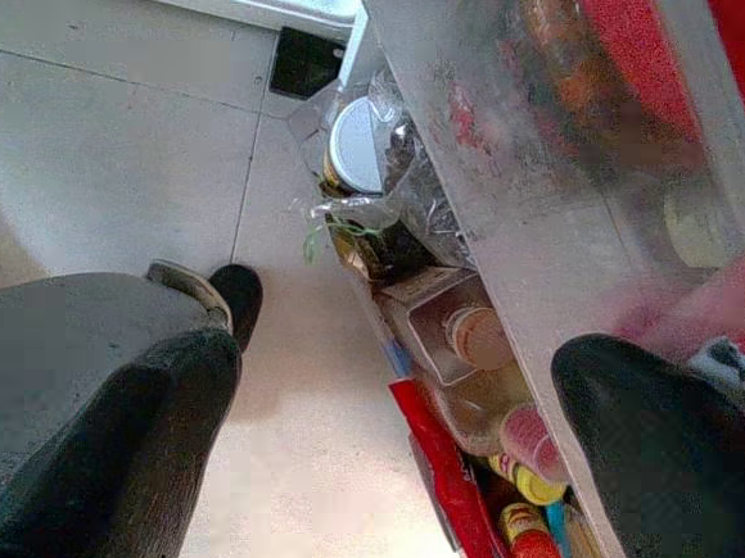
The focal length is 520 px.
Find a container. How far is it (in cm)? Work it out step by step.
Position in the image: (351, 166)
Endpoints: (342, 110), (354, 193)
Size in pixels = √((354 - 342)² + (193 - 110)²) = 84 px
Actual size ≈ 6.4 cm
Distance from the camera = focal length × actual size / size in pixels = 520 × 6.4 / 84 = 39.6 cm
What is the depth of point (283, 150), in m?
0.60
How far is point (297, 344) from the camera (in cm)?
63.4
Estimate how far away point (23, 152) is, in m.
0.56
